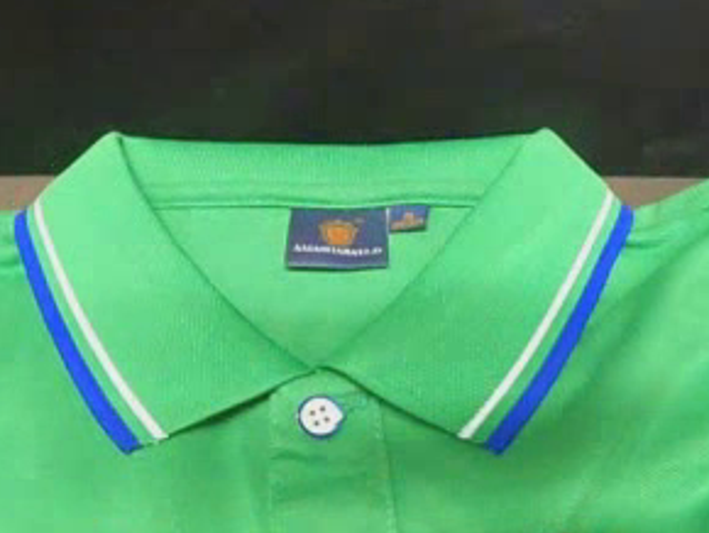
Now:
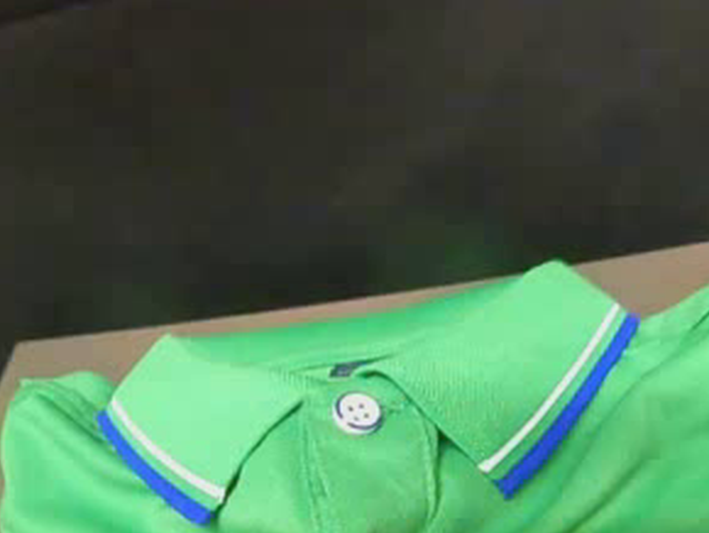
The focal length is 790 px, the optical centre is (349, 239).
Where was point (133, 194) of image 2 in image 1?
[2, 56]
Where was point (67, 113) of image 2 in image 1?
out of view
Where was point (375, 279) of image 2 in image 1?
hidden
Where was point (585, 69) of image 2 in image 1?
out of view
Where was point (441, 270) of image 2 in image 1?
hidden
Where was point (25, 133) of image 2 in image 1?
out of view
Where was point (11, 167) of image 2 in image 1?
out of view
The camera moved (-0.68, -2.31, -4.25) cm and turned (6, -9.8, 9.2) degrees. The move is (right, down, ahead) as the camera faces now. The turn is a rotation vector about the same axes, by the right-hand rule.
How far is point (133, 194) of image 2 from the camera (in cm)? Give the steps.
Match in image 1: (2, 56)
Lens distortion: too large to triangulate
Depth by eye ≈ 68.7 cm
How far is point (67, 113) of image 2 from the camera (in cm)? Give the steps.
Match in image 1: out of view, so can't triangulate
Depth by eye ≈ 62.9 cm
